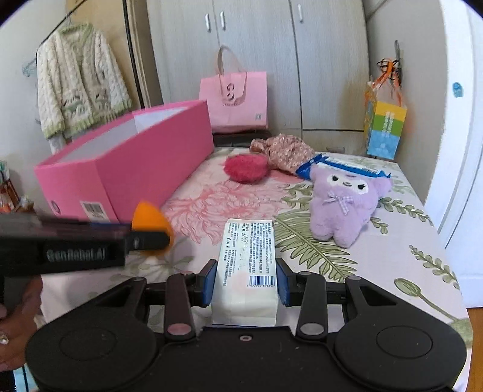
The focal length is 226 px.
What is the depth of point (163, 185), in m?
0.300
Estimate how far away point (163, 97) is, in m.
1.020
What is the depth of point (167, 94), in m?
1.009
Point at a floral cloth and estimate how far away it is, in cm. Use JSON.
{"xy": [285, 151], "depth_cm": 32.8}
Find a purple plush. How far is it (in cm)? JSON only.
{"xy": [347, 202], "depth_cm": 21.0}
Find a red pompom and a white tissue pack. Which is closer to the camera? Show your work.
Red pompom: pixel (246, 169), depth ≈ 30.7 cm
White tissue pack: pixel (246, 268), depth ≈ 13.0 cm
Comparison: 13.0 < 30.7
Closer: white tissue pack
